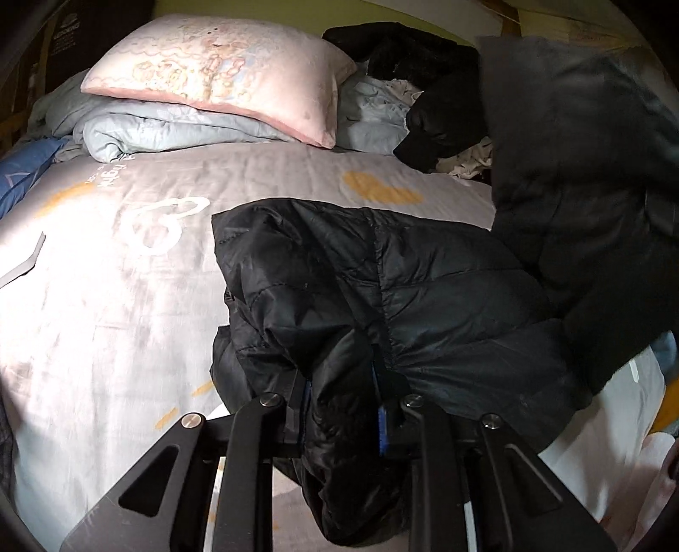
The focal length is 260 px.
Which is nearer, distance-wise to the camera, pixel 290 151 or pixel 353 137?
pixel 290 151

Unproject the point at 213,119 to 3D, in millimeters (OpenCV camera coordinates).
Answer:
(-266, -350, 428)

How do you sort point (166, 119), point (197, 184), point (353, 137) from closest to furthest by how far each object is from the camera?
point (197, 184) < point (166, 119) < point (353, 137)

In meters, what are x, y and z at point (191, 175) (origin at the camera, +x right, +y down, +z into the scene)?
(-0.238, -0.177, 0.350)

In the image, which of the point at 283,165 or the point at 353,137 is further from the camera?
the point at 353,137

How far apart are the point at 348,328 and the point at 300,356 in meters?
0.021

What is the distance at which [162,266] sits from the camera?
0.201 metres

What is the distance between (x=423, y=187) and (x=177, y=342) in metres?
0.475

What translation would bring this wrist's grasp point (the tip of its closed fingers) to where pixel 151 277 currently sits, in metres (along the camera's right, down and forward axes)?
(-0.164, -0.040, 0.057)

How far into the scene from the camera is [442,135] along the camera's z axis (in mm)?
500

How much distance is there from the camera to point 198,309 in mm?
178

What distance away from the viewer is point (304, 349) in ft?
0.311

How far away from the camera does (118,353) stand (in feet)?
0.424

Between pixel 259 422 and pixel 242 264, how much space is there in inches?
2.71

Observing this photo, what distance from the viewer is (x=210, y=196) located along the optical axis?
1.021 feet

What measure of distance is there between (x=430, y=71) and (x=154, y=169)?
75.4 cm

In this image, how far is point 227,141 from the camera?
46.0 centimetres

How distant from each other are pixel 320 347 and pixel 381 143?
0.608 meters

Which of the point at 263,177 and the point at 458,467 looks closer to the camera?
the point at 458,467

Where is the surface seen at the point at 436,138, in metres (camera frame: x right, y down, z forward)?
(0.227, -0.338, 0.507)

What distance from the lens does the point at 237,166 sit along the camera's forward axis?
0.391m

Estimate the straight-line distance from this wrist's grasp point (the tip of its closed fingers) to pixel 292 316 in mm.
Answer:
44

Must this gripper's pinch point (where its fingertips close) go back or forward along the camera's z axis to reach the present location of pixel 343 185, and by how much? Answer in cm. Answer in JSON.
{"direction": "forward", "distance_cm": 25.9}

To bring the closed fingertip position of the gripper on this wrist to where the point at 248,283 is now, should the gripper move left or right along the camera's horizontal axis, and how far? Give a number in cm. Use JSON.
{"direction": "left", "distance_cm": 3.8}

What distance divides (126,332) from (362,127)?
0.632 metres

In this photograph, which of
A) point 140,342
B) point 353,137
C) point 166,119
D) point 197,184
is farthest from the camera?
point 353,137

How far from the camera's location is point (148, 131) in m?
0.371
